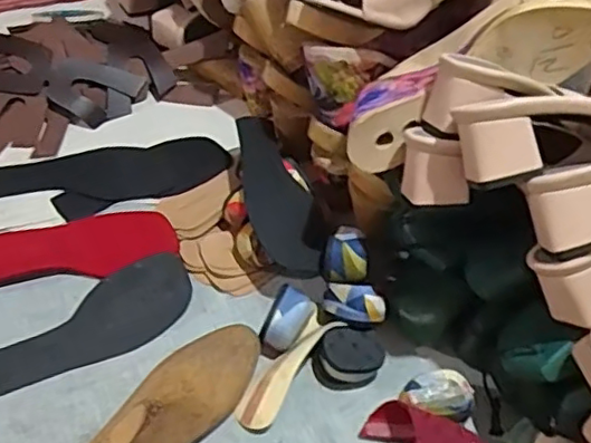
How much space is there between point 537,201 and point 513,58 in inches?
6.75

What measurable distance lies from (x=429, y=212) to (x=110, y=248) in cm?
33.4

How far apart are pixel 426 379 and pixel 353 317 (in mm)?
87

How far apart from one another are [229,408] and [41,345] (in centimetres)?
19.7

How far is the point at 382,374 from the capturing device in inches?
26.58

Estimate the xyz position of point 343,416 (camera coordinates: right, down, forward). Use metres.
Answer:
(0.045, 0.185, 0.650)

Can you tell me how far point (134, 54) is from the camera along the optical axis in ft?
2.933

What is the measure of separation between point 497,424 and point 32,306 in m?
0.465

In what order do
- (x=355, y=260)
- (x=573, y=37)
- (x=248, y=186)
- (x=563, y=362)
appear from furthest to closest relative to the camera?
(x=248, y=186), (x=355, y=260), (x=573, y=37), (x=563, y=362)

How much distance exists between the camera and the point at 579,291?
0.543 m

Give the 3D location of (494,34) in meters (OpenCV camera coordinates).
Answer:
(0.174, -0.166, 0.607)

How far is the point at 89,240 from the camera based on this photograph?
2.353ft

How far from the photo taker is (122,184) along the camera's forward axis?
0.776m

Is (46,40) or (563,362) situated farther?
(46,40)

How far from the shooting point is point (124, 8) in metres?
1.004

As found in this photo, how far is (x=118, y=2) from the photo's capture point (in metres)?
1.010

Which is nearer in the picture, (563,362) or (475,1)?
(563,362)

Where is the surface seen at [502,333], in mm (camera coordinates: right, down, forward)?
(185, 100, 630)

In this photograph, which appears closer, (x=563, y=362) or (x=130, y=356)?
(x=563, y=362)

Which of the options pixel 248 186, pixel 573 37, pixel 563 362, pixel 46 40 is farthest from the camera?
pixel 46 40

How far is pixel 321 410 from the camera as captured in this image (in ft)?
2.127

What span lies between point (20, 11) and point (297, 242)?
1.868 ft

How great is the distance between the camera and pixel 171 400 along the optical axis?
0.558 metres
